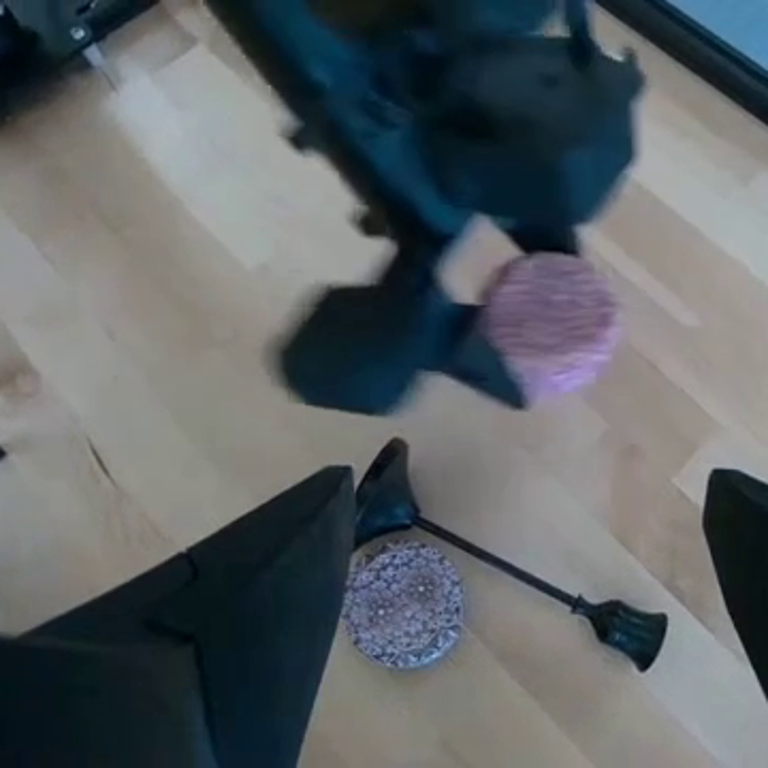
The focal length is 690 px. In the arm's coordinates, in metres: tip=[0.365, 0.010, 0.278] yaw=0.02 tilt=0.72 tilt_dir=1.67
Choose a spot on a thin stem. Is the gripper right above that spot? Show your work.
Thin stem: pixel (498, 562)
Where the gripper would land: (527, 599)
Offset right in the picture ≈ -0.016 m
Offset up in the picture ≈ 0.019 m
Picture right, in the arm's axes = (cos(yaw), sin(yaw)) = (cos(0.02), sin(0.02)) = (1.000, 0.020)
Picture up, in the arm's axes = (-sin(yaw), cos(yaw)) = (-0.020, 1.000)
Move = offset right × picture right + offset up × picture up = -0.016 × (1.000, 0.020) + 0.019 × (-0.020, 1.000) = (-0.016, 0.019) m
New position = tip + move = (0.365, 0.010) + (-0.016, 0.019) = (0.349, 0.029) m
Distance to move = √((-0.016)² + 0.019²) = 0.025 m
Lined up (within 0.02 m)? 0.025 ≥ 0.02, so no
